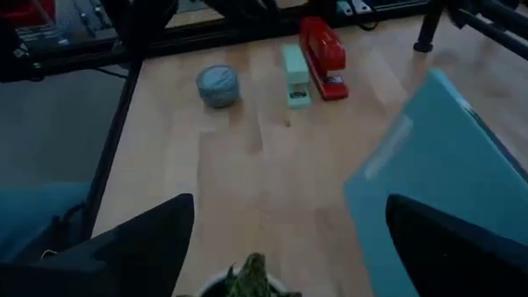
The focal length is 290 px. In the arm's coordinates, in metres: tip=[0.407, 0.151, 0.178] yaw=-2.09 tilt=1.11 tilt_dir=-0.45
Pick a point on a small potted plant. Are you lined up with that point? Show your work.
Small potted plant: at (245, 293)
Going straight down, the gripper lands at: (298, 290)
Offset right in the image ≈ -0.031 m
Offset up in the image ≈ -0.007 m
Image right, in the arm's axes = (cos(yaw), sin(yaw)) = (cos(-2.09), sin(-2.09)) = (-0.496, -0.868)
Image up, in the arm's axes = (-sin(yaw), cos(yaw)) = (0.868, -0.496)
Move = offset right · image right + offset up · image up = -0.031 · (-0.496, -0.868) + (-0.007) · (0.868, -0.496) = (0.009, 0.030) m
New position = tip + move = (0.407, 0.151) + (0.009, 0.030) = (0.416, 0.181) m
Length of the move = √(0.009² + 0.030²) = 0.031 m
Lined up (within 0.02 m)? 0.031 ≥ 0.02, so no
